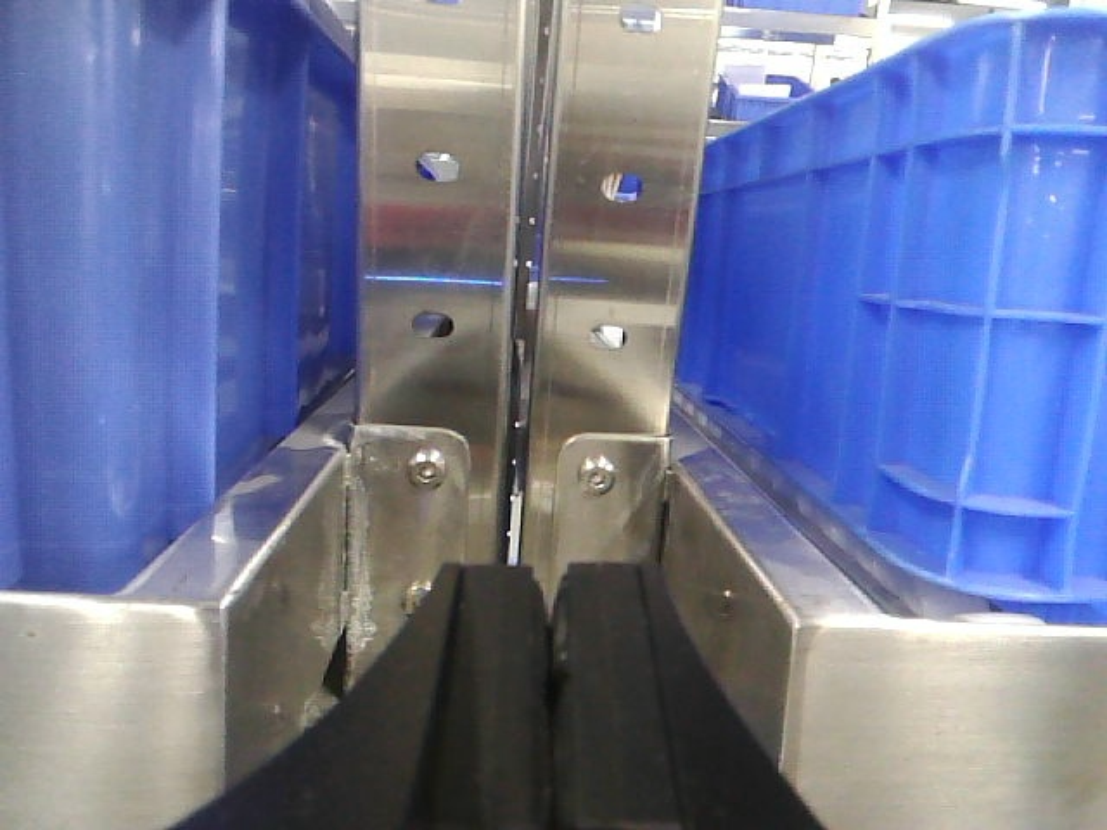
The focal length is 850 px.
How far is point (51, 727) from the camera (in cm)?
18.3
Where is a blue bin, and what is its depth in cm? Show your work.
Location: (896, 301)
Opposite edges: (893, 57), (893, 561)
Size in the image = 561 - 57 = 504 px
Physical size ≈ 15.4 cm
Depth = focal length · physical size / size in the image = 850 · 15.4 / 504 = 26.0 cm
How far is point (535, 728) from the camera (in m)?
0.08
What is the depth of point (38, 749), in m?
0.18
